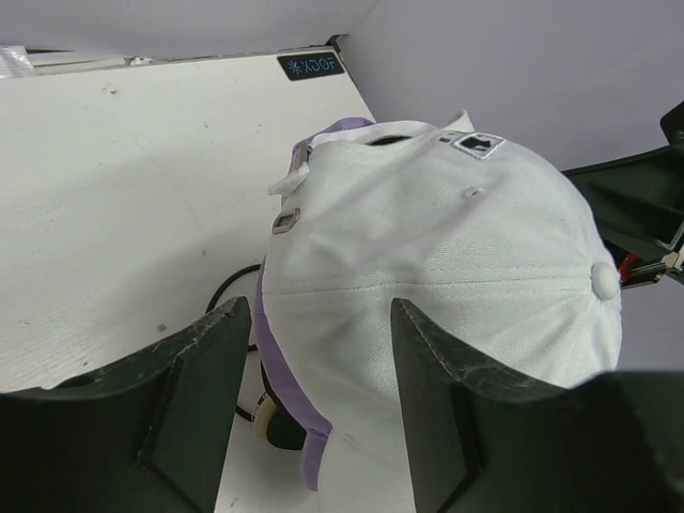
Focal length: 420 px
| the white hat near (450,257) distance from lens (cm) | 15.5 |
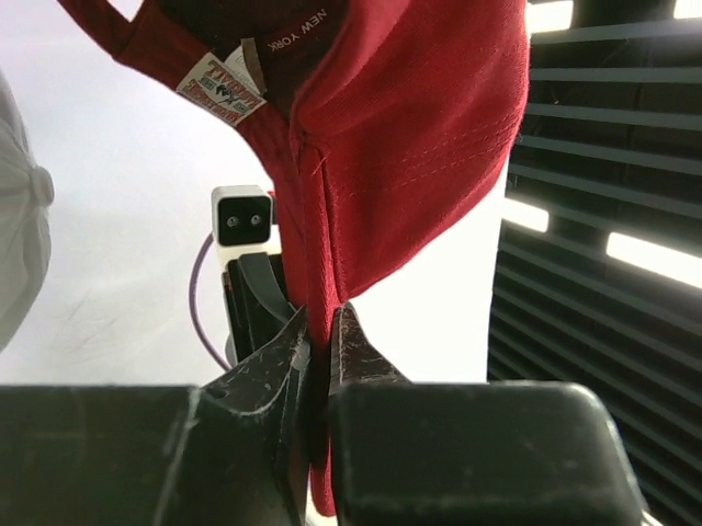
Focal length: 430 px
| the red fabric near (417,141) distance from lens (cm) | 13.9 |
